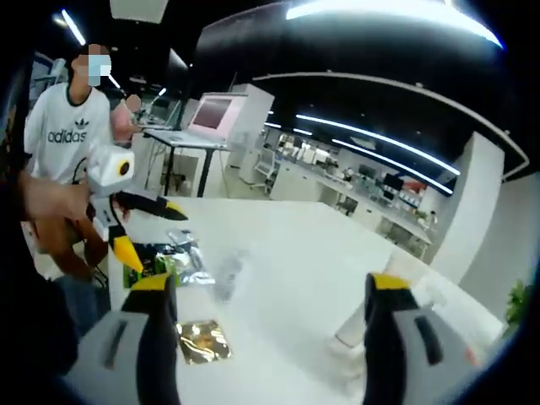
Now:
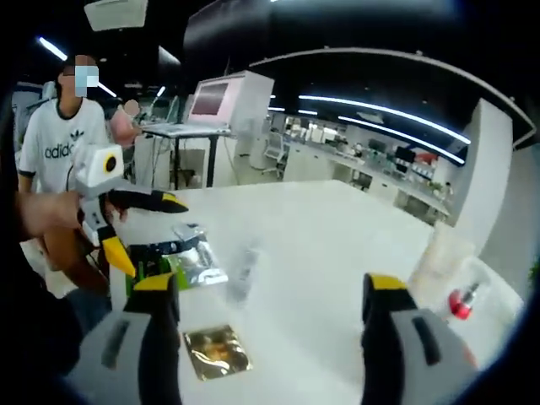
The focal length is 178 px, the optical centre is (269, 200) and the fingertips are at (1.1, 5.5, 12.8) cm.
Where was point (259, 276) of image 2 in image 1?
[243, 283]
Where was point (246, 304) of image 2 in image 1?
[231, 304]
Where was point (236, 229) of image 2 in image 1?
[225, 239]
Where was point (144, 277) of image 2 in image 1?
[142, 275]
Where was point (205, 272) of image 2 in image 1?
[195, 274]
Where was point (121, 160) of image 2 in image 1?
[132, 165]
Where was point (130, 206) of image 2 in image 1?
[134, 207]
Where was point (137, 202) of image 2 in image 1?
[141, 205]
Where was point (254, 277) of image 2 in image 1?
[239, 283]
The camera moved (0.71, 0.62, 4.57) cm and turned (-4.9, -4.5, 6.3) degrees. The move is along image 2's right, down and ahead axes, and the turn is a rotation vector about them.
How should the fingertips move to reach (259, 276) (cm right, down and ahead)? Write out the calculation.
In image 1: (243, 283)
Lens distortion: too large to triangulate
Depth by eye ≈ 26.3 cm
Right of the camera ≈ -1.5 cm
Down from the camera ≈ 12.1 cm
From the fingertips = (right, down, depth) - fingertips = (-1.5, 12.1, 26.3) - (1.1, 5.5, 12.8) = (-2.6, 6.6, 13.5) cm
Between the fingers? no
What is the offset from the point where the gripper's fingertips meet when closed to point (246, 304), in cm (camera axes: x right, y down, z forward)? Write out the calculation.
In image 1: (231, 304)
Lens distortion: too large to triangulate
Depth by eye ≈ 20.9 cm
Right of the camera ≈ -3.0 cm
Down from the camera ≈ 14.1 cm
From the fingertips = (right, down, depth) - fingertips = (-3.0, 14.1, 20.9) - (1.1, 5.5, 12.8) = (-4.1, 8.6, 8.1) cm
Between the fingers? no
